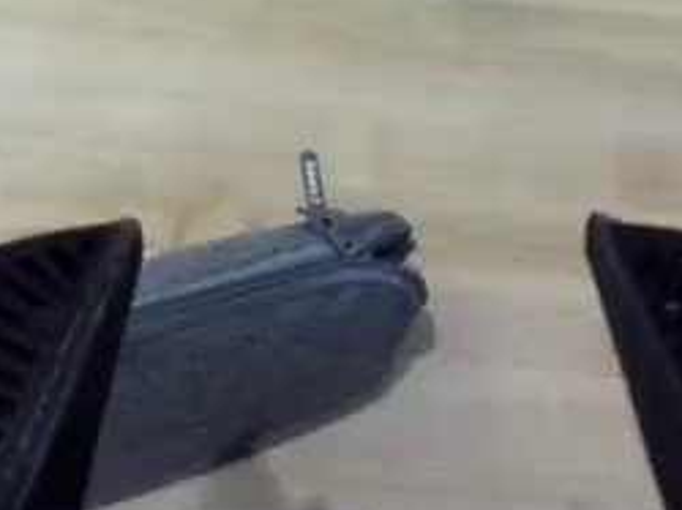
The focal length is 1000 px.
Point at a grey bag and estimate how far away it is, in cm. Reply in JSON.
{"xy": [274, 336], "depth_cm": 37.2}
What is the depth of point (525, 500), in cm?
41.6
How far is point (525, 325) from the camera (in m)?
0.462
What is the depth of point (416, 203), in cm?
49.8
